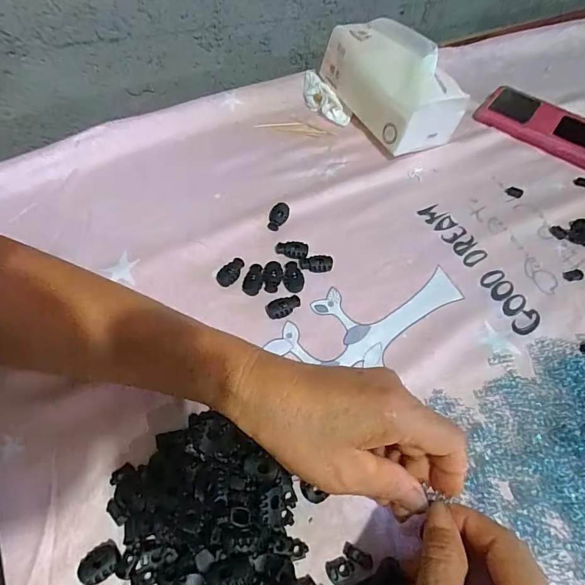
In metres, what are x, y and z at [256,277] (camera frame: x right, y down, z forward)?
(-0.031, -0.013, 0.362)

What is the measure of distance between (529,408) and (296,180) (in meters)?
0.30

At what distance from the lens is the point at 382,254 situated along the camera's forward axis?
392 mm

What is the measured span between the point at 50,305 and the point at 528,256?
40.7 cm

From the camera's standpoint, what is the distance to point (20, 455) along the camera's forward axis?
0.28 m

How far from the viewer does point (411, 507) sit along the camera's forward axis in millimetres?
241

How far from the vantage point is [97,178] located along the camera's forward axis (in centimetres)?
41.7

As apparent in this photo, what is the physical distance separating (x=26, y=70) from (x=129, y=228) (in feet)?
1.50

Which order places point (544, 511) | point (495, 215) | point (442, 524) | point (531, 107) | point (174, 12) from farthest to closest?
point (174, 12)
point (531, 107)
point (495, 215)
point (544, 511)
point (442, 524)

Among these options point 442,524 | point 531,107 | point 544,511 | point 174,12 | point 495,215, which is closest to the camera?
point 442,524

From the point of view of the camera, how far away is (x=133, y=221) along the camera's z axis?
39.6 centimetres

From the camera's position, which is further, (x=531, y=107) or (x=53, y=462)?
(x=531, y=107)

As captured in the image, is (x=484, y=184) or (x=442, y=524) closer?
(x=442, y=524)

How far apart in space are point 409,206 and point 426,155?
0.280ft

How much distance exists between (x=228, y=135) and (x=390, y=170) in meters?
0.18

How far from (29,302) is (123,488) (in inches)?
5.18

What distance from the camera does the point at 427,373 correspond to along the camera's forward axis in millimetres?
330

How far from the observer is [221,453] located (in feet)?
0.90

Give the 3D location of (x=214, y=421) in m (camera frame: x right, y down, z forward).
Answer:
(-0.054, 0.089, 0.287)

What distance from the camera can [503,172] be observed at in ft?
1.53

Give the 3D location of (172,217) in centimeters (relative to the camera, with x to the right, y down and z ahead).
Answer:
(-11.7, -7.3, 40.3)

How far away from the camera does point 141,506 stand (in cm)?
25.4

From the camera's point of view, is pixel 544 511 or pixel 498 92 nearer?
pixel 544 511
